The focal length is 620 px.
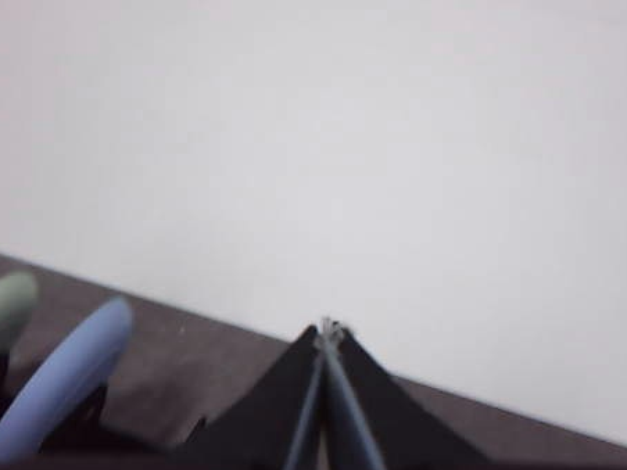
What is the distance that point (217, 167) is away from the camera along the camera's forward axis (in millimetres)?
871

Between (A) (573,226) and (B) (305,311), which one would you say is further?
(B) (305,311)

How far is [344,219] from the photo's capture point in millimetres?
851

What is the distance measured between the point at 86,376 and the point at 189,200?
1.242 feet

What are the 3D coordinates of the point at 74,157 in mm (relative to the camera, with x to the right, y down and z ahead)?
(-348, -114, 921)

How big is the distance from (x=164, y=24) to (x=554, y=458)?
2.488 ft

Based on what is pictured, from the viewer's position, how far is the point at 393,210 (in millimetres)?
828

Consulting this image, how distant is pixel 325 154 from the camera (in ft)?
2.703

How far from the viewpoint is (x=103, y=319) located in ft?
1.884

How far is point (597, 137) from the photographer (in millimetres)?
733

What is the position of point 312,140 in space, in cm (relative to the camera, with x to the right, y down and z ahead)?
(-0.1, -12.5, 82.1)

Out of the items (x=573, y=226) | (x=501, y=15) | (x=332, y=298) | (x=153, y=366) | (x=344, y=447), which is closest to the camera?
(x=344, y=447)

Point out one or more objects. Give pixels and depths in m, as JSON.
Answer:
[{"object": "wall", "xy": [432, 97], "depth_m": 0.763}]

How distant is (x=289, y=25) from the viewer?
775mm

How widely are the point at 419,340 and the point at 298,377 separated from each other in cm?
81.3

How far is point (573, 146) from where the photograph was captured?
742mm

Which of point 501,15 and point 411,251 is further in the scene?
point 411,251

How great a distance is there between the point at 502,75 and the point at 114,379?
1.984ft
